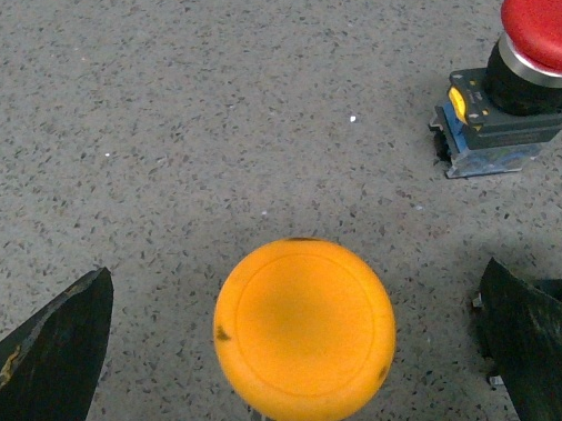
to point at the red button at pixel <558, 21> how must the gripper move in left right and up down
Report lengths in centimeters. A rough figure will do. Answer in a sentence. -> Adjust 8 cm to the right and 4 cm up.
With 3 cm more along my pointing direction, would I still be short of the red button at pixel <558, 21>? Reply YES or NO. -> YES
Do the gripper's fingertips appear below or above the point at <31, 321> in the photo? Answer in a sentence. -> The gripper's fingertips appear above the point at <31, 321> in the photo.
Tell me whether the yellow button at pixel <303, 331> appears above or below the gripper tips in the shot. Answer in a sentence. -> The yellow button at pixel <303, 331> appears below the gripper tips in the shot.
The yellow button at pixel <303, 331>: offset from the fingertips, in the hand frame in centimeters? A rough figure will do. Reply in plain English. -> Roughly 0 cm to the right, 0 cm down and 2 cm back.
